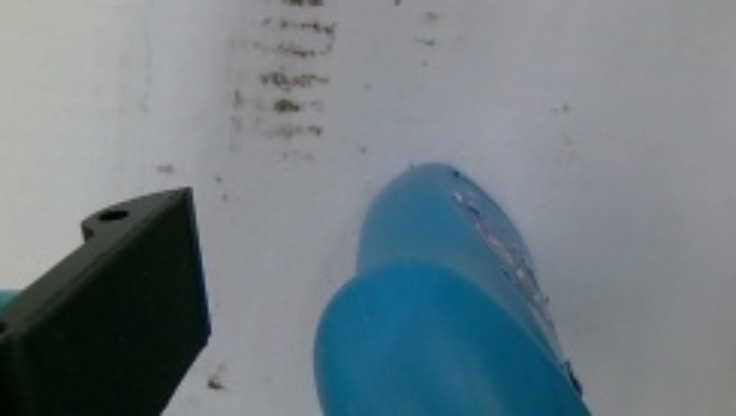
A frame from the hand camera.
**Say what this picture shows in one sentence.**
A smooth, rounded blue object and an angular black part are seen in front of a pale surface with brown marks on it.

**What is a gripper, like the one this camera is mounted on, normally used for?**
Grasping and holding objects

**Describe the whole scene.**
A pale, whitish surface fills the background, with rows of brown smudges near the top and a few scattered specks. A rounded blue object with a scuffed right side rises from the bottom edge. An angular black part with a small hole near its top comes in from the lower left.

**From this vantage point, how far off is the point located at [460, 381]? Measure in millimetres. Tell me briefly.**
It's about 127 mm away.

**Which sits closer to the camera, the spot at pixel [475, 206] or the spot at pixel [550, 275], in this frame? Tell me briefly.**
The closer one is the spot at pixel [475, 206].

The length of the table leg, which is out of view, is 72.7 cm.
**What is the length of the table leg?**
72.7 cm

